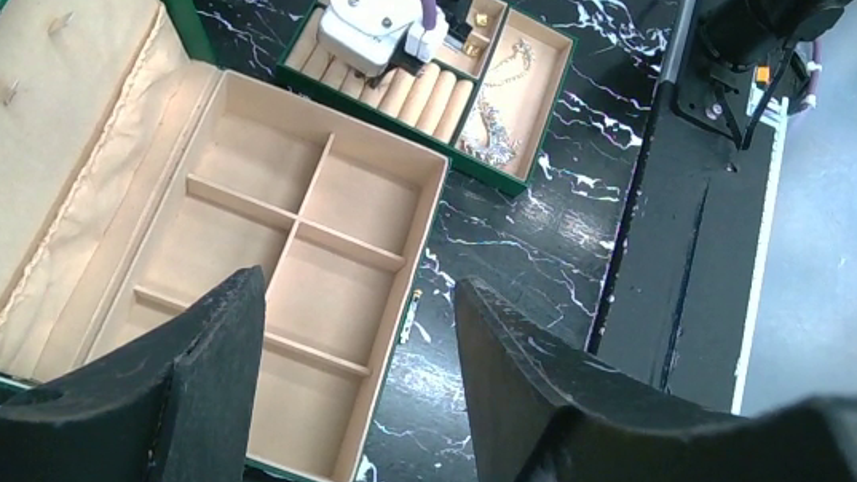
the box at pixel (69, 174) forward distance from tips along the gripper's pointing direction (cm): 14.4
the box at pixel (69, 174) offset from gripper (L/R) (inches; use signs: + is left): 6.2
